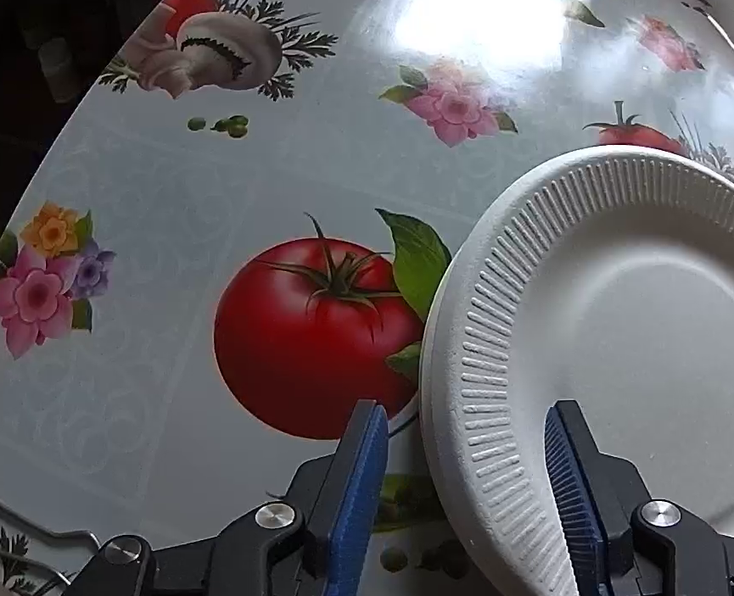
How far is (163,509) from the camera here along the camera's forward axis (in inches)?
5.39

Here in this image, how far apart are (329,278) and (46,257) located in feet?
0.351

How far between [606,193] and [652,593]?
136 mm

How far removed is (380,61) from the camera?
21.9 centimetres

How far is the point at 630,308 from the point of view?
0.158m

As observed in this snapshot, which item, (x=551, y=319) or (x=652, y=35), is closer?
(x=551, y=319)

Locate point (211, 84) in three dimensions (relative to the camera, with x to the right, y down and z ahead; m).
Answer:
(-0.070, -0.090, 0.205)

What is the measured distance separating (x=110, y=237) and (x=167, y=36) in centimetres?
10.3

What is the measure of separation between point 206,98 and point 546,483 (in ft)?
0.627

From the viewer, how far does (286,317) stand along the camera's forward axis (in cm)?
16.5

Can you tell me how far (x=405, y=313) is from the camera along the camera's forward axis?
170 mm

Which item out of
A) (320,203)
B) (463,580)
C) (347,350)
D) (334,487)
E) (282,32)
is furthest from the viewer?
(282,32)

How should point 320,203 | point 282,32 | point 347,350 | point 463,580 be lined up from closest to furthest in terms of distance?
1. point 463,580
2. point 347,350
3. point 320,203
4. point 282,32

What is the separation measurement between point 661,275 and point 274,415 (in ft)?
0.454

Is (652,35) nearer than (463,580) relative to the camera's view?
No

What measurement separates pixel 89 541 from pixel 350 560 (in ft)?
0.334

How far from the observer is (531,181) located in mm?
154

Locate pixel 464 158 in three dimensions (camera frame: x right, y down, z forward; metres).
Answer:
(0.038, -0.056, 0.200)

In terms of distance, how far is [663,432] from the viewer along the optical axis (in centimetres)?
14.5

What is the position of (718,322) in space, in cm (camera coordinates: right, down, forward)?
(12.7, 1.0, 15.9)

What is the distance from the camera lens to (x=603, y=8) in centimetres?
26.7

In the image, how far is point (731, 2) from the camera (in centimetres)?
32.3

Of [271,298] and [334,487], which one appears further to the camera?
[271,298]
